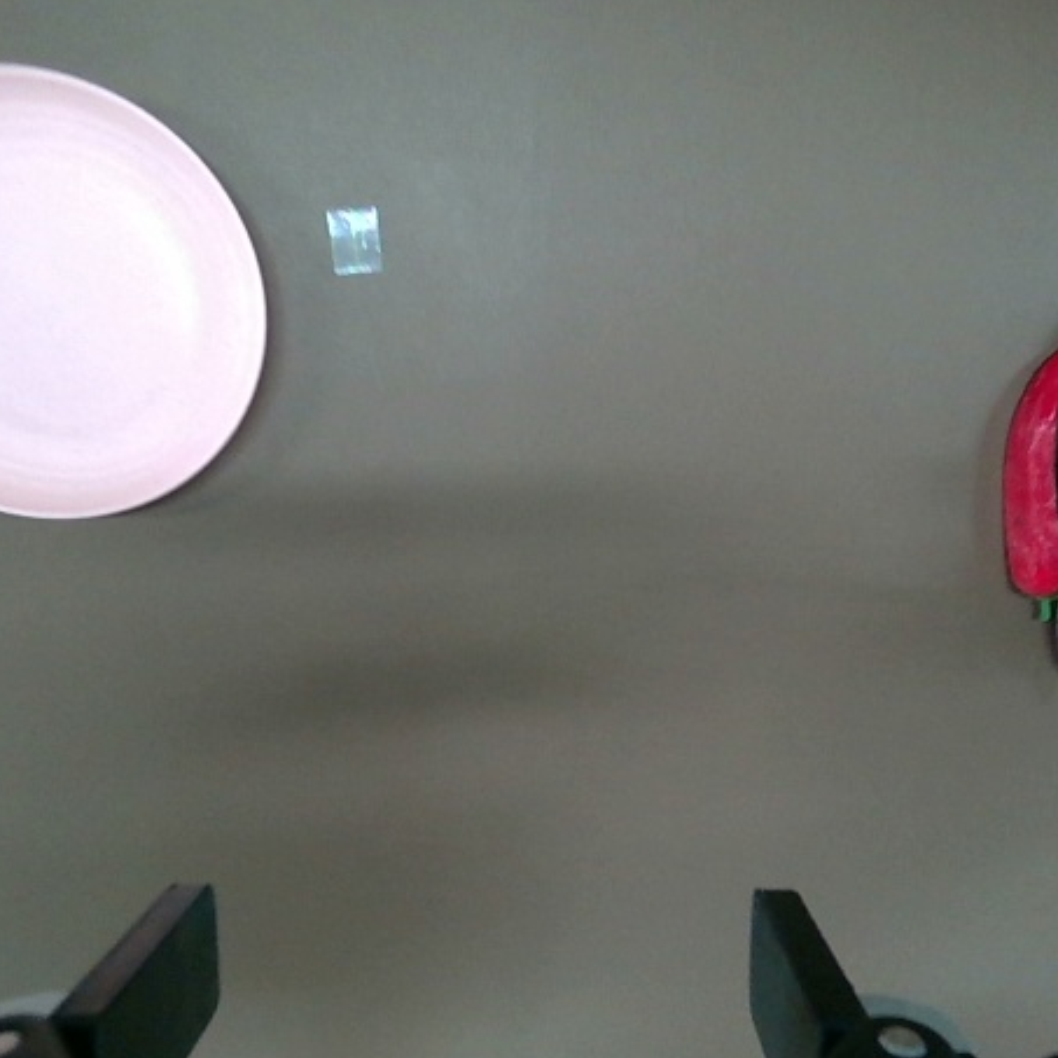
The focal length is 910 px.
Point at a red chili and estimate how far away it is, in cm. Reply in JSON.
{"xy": [1038, 554], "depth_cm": 53.2}
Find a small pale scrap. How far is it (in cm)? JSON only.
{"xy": [353, 227], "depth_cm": 44.6}
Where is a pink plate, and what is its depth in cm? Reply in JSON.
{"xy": [26, 276], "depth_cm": 42.1}
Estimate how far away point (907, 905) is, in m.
0.60
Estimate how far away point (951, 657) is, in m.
0.56
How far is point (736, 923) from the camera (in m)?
0.58
